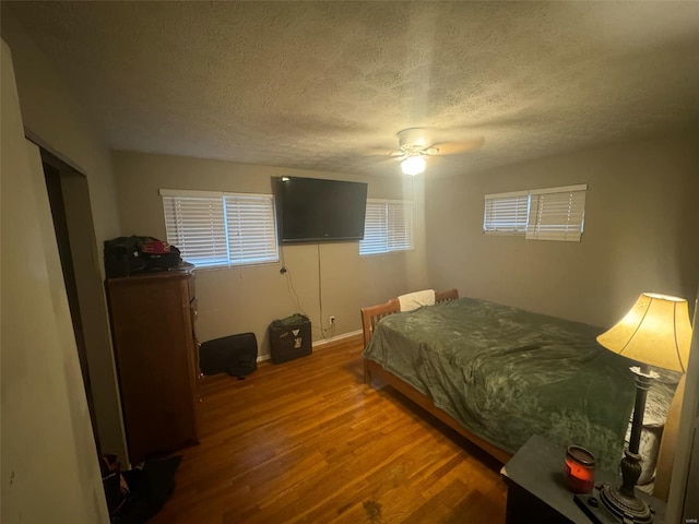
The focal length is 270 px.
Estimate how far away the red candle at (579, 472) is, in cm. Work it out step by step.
Opposite edges: (581, 447), (577, 493)
True size ≈ 18.5 cm
Size in the image = √((581 - 577)² + (493 - 447)²) = 46 px
Depth = focal length · true size / size in the image = 270 · 18.5 / 46 = 108.6 cm
